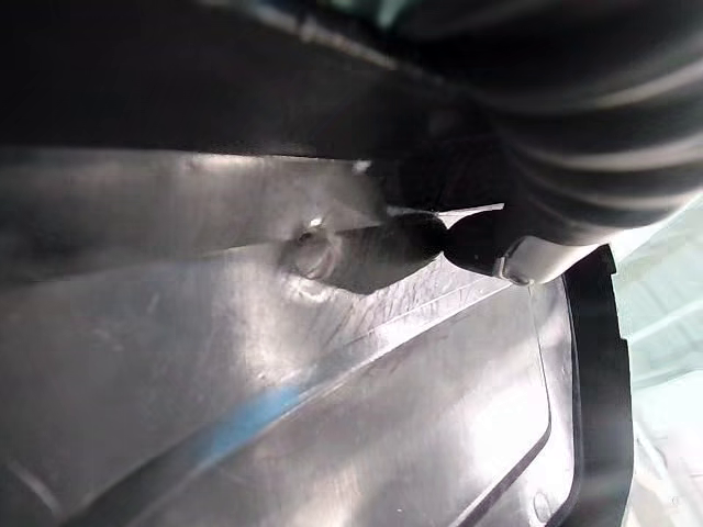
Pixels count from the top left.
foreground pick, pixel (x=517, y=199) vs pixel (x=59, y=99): pixel (x=59, y=99)
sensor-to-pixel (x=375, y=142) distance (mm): 74
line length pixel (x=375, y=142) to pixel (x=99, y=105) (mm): 49
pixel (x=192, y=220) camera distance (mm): 63
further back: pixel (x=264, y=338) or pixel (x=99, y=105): pixel (x=264, y=338)
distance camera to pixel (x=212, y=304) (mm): 66
